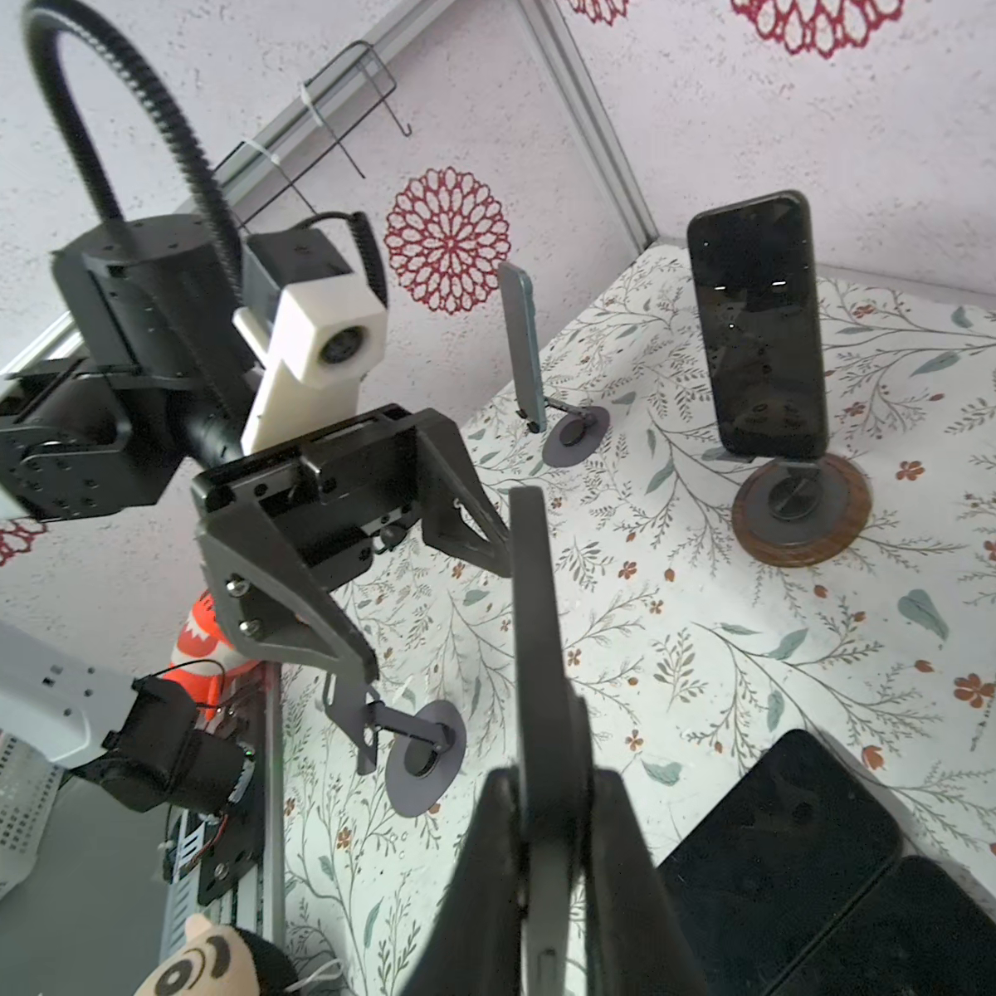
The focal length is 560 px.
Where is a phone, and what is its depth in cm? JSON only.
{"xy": [752, 251], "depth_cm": 31.2}
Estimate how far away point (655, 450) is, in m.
0.531
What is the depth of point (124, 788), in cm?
47.3
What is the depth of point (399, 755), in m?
0.479
